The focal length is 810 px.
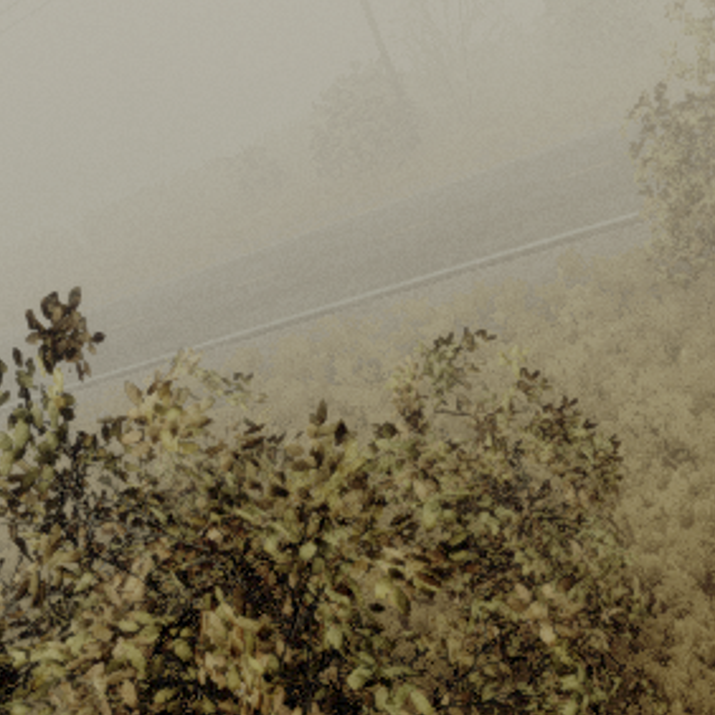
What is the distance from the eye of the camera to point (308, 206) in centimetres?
3023

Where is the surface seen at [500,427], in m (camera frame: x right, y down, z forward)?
(1.20, 0.59, 6.75)

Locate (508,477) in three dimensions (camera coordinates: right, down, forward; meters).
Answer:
(1.10, 0.88, 5.83)

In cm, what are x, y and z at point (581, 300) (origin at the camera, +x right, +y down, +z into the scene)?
(397, -99, 1430)

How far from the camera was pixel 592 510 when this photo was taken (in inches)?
391

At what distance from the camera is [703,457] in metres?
10.2

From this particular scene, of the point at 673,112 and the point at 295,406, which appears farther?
the point at 295,406

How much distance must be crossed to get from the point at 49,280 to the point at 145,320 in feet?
51.4

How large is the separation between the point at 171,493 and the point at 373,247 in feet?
49.9

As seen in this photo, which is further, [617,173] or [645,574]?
[617,173]

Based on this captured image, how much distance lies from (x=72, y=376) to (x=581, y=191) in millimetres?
15332

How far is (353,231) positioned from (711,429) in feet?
52.7

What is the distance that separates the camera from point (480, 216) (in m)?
21.0

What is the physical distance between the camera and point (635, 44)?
30.2 metres

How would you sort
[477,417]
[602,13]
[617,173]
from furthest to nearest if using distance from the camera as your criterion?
[602,13] > [617,173] > [477,417]

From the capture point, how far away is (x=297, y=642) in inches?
167

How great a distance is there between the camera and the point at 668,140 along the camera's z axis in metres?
11.6

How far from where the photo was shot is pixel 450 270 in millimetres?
18949

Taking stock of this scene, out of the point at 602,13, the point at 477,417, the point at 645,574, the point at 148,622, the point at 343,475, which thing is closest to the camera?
the point at 148,622

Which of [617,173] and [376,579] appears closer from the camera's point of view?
[376,579]

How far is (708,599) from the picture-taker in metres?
7.96
